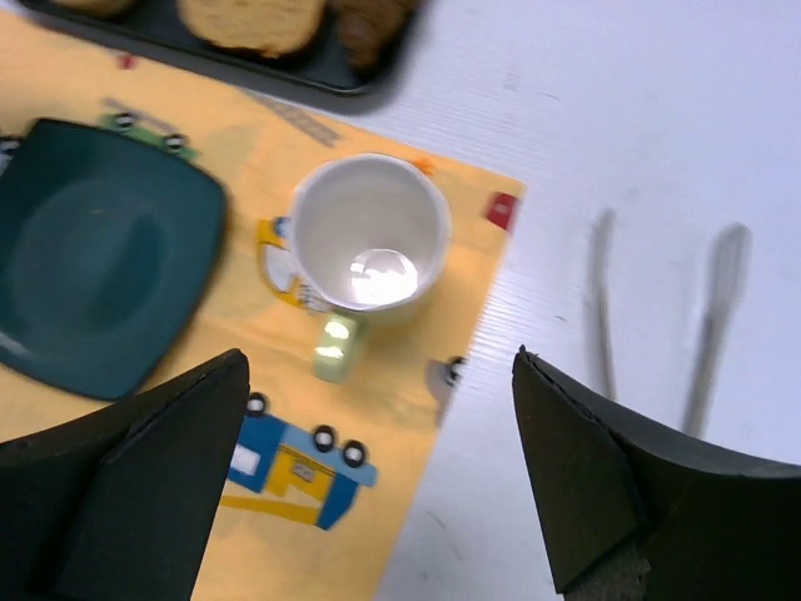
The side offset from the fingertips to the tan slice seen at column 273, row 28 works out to 3.6 inches left.
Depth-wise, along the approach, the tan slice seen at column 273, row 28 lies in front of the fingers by 12.4 inches.
